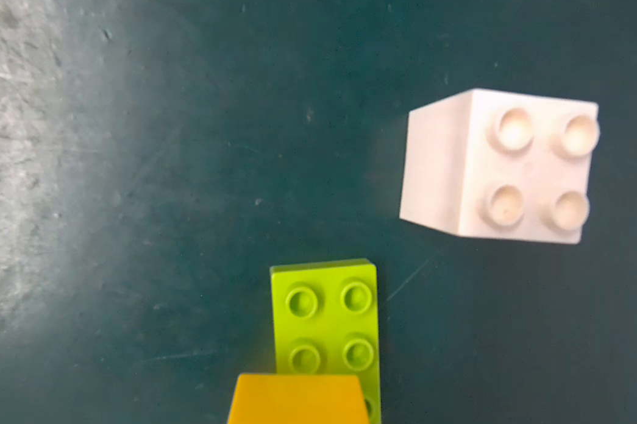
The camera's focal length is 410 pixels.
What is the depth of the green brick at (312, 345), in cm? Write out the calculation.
Real size ~ 3.1 cm
Endpoints: (275, 347), (378, 342)
Size in pixels = sqrt((378 - 275)**2 + (347 - 342)**2) = 103 px
Distance = focal length * real size / size in pixels = 410 * 3.1 / 103 = 12.3 cm
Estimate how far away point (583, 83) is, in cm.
14.6
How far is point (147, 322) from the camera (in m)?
0.130
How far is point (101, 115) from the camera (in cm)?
12.3
